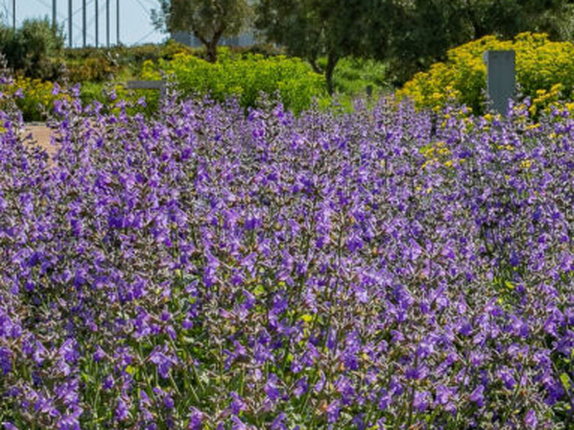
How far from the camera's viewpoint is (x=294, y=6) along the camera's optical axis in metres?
28.2

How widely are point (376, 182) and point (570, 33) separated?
16.4 metres

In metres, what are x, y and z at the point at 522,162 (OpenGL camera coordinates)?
(1.23, 0.27, -6.38)

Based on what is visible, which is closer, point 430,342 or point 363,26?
point 430,342

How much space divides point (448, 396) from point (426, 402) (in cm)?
7

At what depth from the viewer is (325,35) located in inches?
925

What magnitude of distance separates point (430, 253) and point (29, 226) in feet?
4.45

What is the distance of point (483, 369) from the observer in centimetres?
369

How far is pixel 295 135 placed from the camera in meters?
6.05

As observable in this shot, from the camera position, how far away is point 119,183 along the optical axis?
13.7 ft

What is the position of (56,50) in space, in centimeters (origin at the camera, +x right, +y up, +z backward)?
(-741, 531, -3955)

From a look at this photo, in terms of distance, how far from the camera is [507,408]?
3361 millimetres

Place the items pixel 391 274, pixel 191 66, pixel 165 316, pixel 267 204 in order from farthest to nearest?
pixel 191 66
pixel 267 204
pixel 391 274
pixel 165 316

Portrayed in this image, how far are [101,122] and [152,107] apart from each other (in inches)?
496

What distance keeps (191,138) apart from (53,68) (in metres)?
33.3

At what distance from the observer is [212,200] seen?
4.11m

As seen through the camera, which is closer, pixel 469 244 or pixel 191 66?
pixel 469 244

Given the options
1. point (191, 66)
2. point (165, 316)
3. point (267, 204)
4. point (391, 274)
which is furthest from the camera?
point (191, 66)

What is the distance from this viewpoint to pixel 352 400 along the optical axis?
319 centimetres

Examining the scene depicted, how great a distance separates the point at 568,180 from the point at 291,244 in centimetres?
224

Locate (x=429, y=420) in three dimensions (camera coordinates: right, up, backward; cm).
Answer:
(41, -59, -357)

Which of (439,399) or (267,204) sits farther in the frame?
(267,204)

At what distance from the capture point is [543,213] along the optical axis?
16.3 feet
